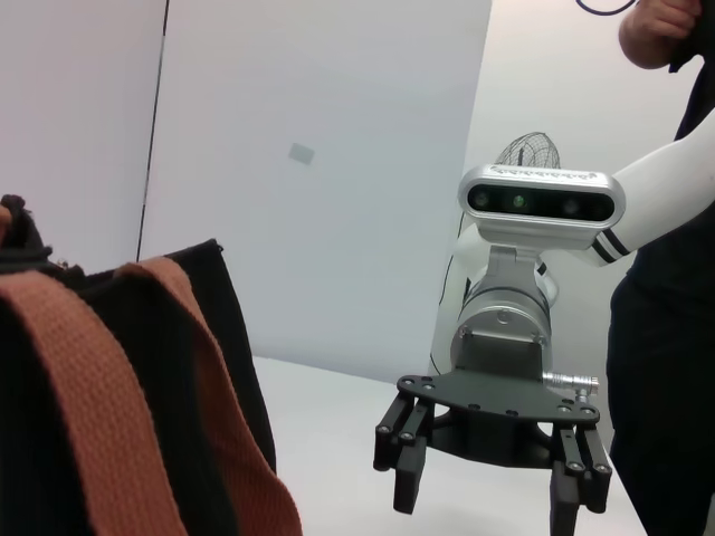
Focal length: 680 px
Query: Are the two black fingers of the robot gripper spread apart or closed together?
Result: Spread apart
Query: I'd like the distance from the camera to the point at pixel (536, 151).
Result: 191.0 cm.
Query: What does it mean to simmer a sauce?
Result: Cook it gently just below boiling
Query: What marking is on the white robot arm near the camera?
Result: The white arm has dark stripes around it.
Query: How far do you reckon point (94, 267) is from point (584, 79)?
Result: 149.9 cm.
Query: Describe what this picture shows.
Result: A robot arm with a black gripper and a silver camera is in front of pale walls, with black fabric with orange-brown straps on the left and a person in dark clothes partly visible on the right.
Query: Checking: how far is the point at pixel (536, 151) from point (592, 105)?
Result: 18.8 cm.
